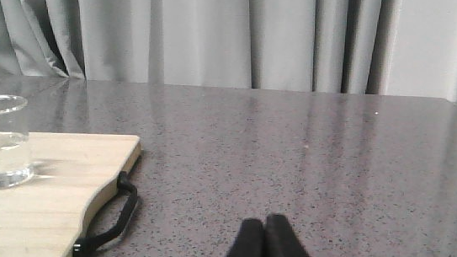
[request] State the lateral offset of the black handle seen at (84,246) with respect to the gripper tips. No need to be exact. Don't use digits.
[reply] Left by one hundred fourteen millimetres.
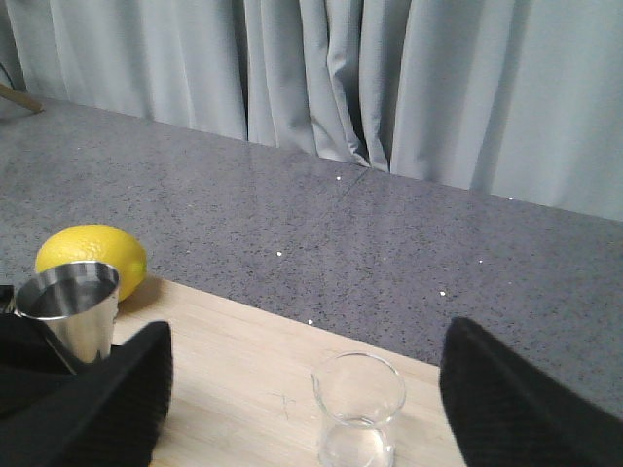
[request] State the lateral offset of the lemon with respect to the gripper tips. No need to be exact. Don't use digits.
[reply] Left by one hundred fifty-nine millimetres.
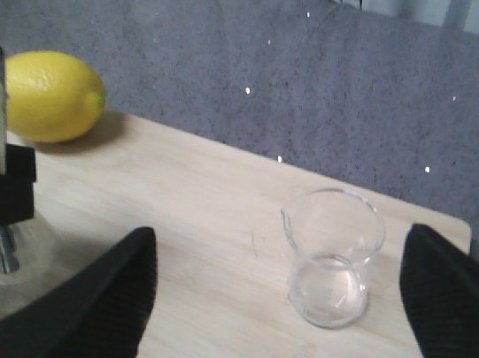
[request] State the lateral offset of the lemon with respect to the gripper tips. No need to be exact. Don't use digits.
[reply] Left by one hundred fifty-five millimetres.
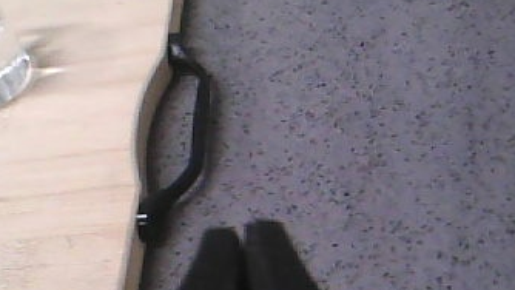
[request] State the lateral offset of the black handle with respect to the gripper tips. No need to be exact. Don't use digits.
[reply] Left by thirty-five millimetres.
